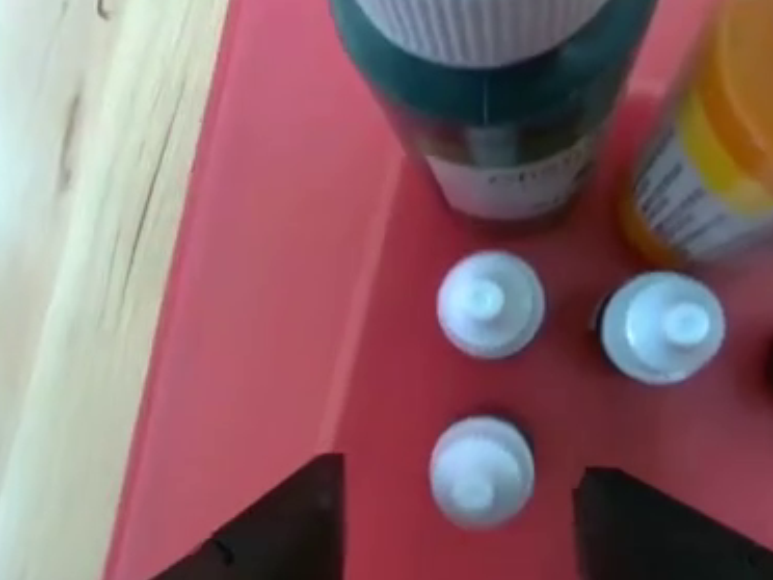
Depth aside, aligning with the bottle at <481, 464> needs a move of 1 millimetre right and 7 millimetres up.
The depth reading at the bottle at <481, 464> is 103 millimetres.
